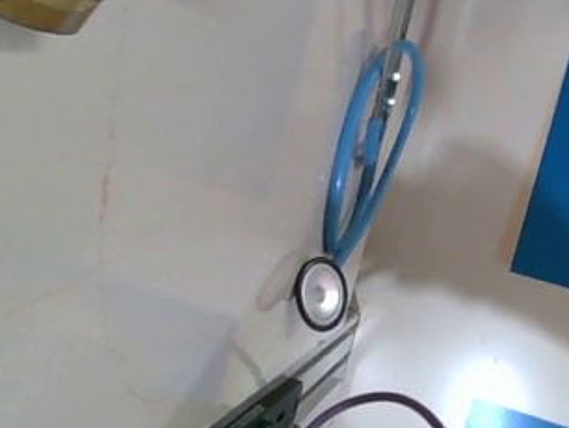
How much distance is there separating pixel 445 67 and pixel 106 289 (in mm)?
525

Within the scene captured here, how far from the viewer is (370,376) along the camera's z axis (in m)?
0.721

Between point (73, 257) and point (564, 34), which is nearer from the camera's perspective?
point (73, 257)

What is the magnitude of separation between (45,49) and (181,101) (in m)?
0.074

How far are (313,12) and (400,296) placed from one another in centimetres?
41.8

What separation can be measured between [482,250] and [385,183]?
196 mm

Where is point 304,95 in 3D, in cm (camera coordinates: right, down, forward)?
(1.0, -5.9, 36.5)

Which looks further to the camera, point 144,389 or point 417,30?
point 417,30

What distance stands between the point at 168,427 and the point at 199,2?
179 millimetres

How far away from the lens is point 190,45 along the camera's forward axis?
239mm

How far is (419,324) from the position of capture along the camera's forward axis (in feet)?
2.314

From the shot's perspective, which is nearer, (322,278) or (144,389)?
(144,389)

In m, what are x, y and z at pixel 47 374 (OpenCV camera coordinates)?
(-0.068, 0.046, 0.214)

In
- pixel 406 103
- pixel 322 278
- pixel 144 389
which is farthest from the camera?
pixel 406 103

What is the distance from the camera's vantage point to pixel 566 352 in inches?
26.16

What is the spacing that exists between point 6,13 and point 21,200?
0.173 feet

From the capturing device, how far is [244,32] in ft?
0.905

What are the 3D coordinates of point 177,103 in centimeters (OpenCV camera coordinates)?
(-3.5, -3.6, 24.2)

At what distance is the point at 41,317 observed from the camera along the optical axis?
0.664 feet

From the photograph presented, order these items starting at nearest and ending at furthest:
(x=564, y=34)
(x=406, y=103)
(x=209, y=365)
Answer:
(x=209, y=365) → (x=406, y=103) → (x=564, y=34)

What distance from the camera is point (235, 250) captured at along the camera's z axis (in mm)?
332

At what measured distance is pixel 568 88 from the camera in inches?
25.79

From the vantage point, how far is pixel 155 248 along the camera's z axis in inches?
10.10
